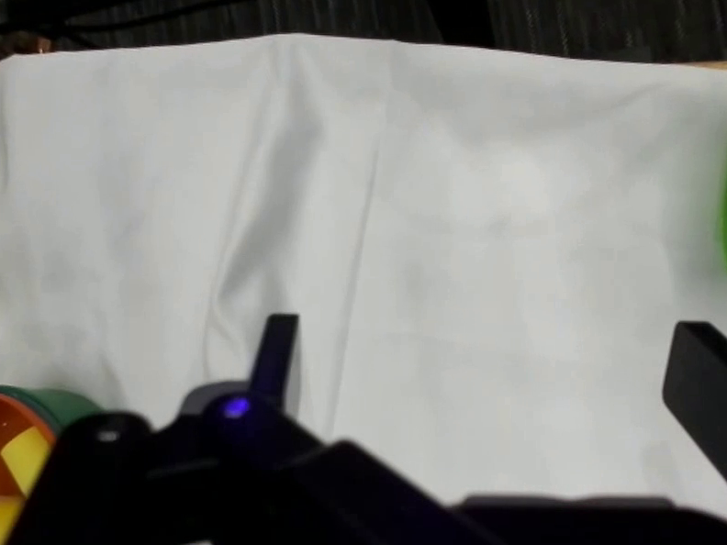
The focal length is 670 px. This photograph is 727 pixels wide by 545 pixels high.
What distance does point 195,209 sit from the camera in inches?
15.82

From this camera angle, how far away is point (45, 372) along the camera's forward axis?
16.77 inches

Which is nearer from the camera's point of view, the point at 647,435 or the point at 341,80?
the point at 647,435

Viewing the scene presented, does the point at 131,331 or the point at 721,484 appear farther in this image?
the point at 131,331

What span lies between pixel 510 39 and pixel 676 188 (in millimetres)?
1149

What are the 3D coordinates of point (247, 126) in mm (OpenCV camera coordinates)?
(-68, -86, 394)

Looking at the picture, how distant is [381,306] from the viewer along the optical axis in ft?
1.23

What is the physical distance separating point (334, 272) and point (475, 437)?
0.391 feet

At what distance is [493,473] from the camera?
35.6 centimetres

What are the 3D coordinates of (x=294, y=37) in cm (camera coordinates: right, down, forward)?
(-4.0, -13.5, 38.7)

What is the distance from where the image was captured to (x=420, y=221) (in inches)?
14.56

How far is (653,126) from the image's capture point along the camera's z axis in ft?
1.10

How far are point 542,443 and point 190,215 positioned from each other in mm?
238

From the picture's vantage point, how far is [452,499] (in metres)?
0.36

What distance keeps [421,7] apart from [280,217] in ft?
3.89

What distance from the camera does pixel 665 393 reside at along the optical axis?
0.16 m

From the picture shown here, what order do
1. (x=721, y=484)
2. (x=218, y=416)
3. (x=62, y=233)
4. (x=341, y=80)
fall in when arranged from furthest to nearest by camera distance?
(x=62, y=233) > (x=341, y=80) > (x=721, y=484) > (x=218, y=416)

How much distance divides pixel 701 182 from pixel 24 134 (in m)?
0.40

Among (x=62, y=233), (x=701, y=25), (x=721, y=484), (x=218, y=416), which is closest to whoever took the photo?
(x=218, y=416)

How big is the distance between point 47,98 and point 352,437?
0.28 m

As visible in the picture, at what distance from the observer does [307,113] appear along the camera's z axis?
1.266ft

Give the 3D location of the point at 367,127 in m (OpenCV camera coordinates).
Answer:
(0.002, -0.081, 0.378)

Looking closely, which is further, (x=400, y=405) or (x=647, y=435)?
(x=400, y=405)
